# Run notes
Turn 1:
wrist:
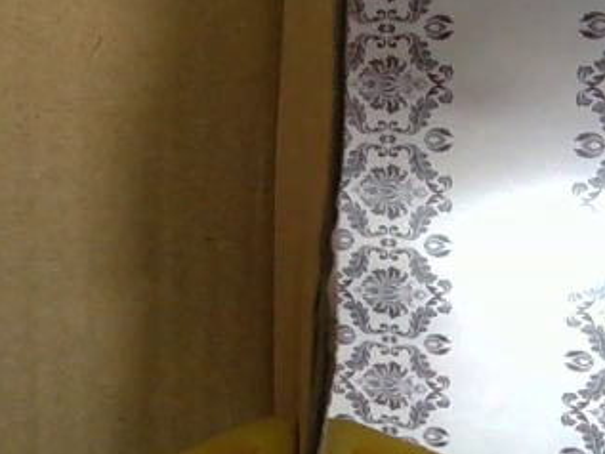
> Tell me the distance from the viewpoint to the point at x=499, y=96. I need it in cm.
~38.6 cm.
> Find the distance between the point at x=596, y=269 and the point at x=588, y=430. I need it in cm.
~9.3 cm.
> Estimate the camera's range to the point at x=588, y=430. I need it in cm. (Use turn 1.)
~42.1 cm.
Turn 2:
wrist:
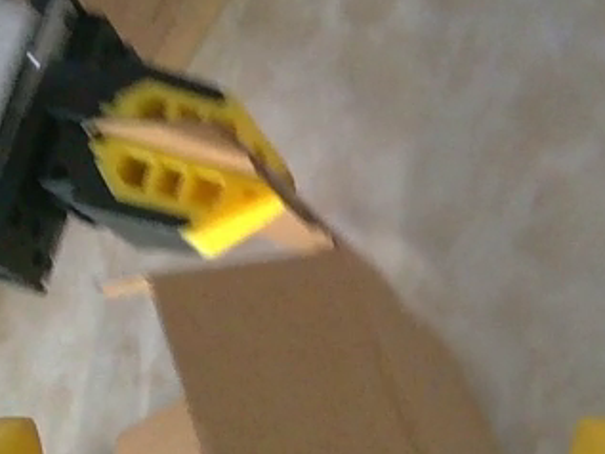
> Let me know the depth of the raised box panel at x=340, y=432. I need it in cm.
~15.5 cm.
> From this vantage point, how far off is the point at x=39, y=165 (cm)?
~24.0 cm.
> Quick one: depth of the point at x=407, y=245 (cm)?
~36.2 cm.
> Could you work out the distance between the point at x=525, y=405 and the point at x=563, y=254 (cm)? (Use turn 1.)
~9.2 cm.
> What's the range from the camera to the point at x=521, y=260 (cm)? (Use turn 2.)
~33.1 cm.
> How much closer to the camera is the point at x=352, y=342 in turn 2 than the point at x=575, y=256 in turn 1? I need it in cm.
22.7 cm.
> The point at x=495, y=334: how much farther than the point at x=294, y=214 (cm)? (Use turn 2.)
~8.5 cm.
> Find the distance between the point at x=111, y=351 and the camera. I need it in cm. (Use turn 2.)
~44.0 cm.
